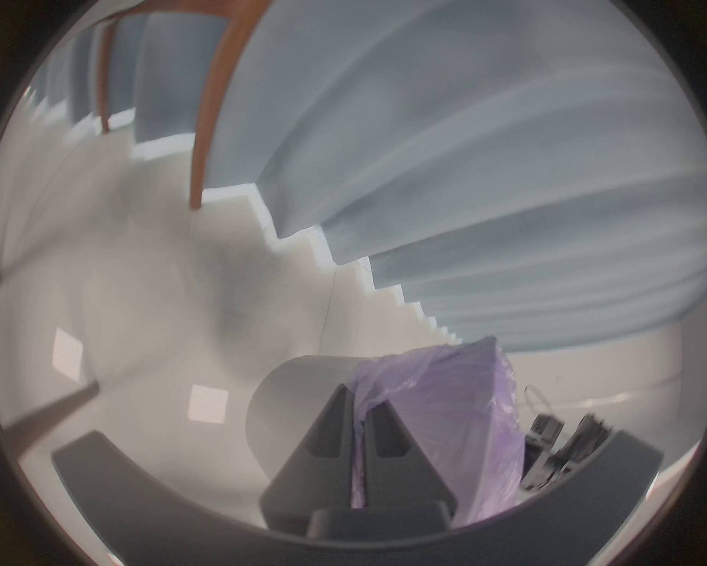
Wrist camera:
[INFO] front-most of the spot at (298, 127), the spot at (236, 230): The spot at (298, 127).
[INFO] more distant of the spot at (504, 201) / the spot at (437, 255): The spot at (437, 255).
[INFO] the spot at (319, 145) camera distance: 256 mm.
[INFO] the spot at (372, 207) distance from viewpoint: 386 mm.
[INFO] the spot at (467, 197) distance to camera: 268 mm.
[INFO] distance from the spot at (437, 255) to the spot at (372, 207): 224 mm.
